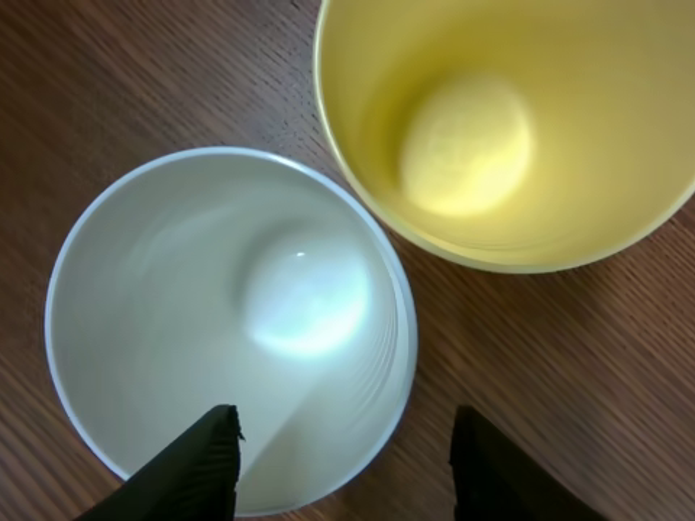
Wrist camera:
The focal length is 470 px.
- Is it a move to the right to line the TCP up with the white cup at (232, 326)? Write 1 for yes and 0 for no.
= 0
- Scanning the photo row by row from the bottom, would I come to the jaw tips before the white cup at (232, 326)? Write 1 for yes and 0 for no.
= 1
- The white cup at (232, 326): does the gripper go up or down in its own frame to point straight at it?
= down
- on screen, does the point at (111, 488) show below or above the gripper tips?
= below
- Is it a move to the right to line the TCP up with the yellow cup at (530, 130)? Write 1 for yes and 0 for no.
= 1
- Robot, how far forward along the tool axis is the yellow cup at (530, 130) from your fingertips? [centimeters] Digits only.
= 9.6
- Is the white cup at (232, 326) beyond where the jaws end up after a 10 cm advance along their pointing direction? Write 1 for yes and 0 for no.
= 0
